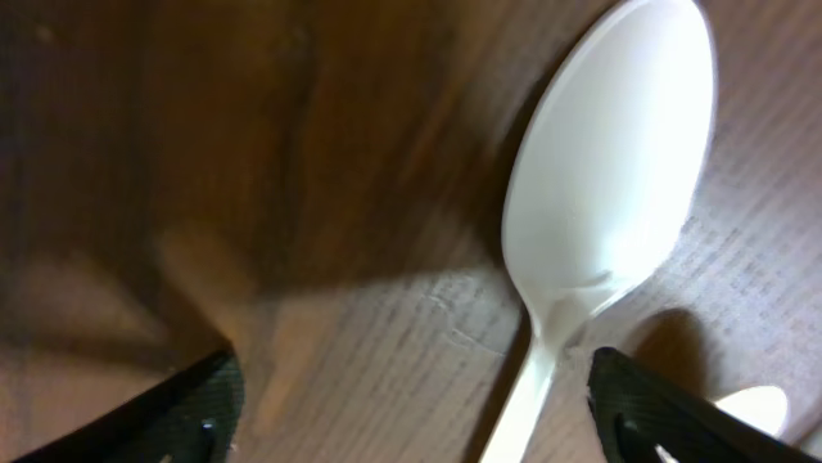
Operator: Hey, is the hand aimed at the white plastic spoon at (614,143) to within about 30 millimetres? Format: JSON
Robot: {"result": false}
Operator: camera to the white plastic spoon at (614,143) distance pls
Give it in millimeters. Format: JSON
Robot: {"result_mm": 75}
